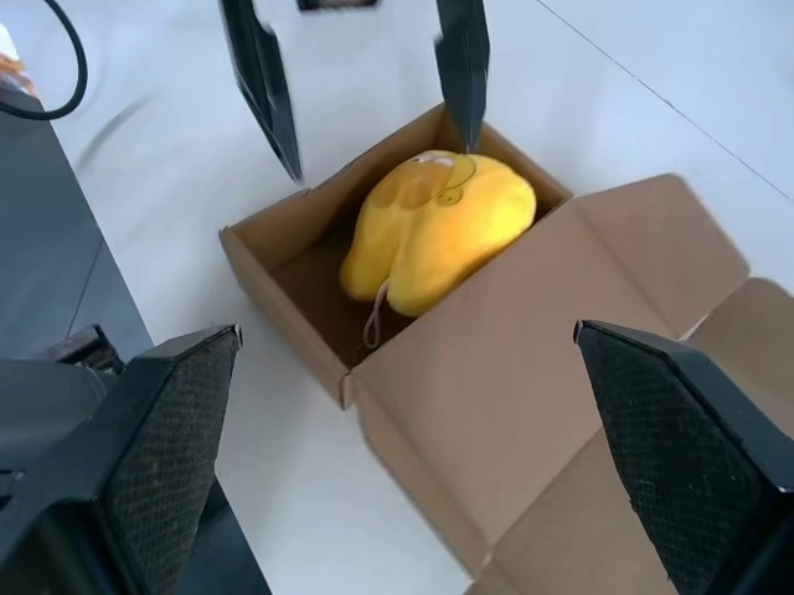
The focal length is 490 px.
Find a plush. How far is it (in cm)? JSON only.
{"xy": [444, 210], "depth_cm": 22.6}
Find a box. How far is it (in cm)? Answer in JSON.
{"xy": [475, 403], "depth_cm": 19.1}
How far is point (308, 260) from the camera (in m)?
0.274
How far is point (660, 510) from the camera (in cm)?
7.5
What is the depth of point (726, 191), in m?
0.331
